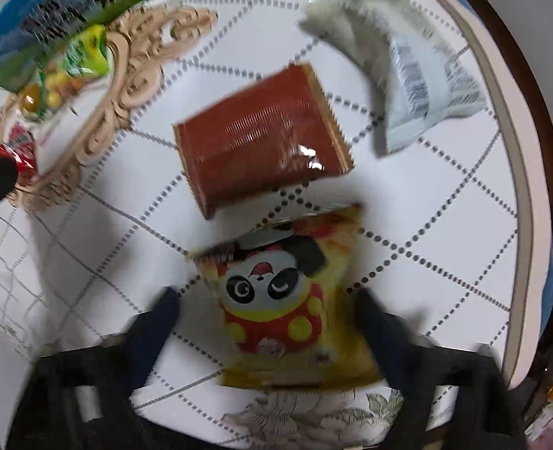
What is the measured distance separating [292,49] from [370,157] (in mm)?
76

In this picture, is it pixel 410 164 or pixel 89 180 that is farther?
pixel 89 180

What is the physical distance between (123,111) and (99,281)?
0.127m

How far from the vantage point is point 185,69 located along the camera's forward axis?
0.128m

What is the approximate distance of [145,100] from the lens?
0.437ft

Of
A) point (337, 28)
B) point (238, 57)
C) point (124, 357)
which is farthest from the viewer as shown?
point (238, 57)

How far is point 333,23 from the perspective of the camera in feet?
0.328

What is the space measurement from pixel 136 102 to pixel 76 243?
0.122m

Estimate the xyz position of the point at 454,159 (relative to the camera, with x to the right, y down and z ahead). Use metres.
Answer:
(0.093, -0.033, 0.101)

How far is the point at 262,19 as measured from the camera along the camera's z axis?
0.380 feet

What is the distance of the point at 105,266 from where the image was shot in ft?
0.487

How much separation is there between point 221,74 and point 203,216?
86 millimetres

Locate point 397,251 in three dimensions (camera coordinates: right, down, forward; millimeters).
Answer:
(60, 13, 111)

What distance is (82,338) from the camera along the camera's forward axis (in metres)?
0.160

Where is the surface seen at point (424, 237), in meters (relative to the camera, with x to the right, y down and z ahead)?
(0.074, 0.006, 0.108)

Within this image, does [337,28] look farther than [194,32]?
No

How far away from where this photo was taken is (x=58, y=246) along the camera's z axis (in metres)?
0.157

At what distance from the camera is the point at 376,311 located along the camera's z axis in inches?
3.63

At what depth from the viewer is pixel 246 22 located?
118 millimetres

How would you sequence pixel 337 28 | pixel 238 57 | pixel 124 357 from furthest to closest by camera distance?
pixel 238 57 → pixel 337 28 → pixel 124 357

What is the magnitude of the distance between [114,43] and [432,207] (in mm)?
264

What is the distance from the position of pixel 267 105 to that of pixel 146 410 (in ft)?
0.843

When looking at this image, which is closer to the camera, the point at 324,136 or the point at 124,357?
the point at 124,357
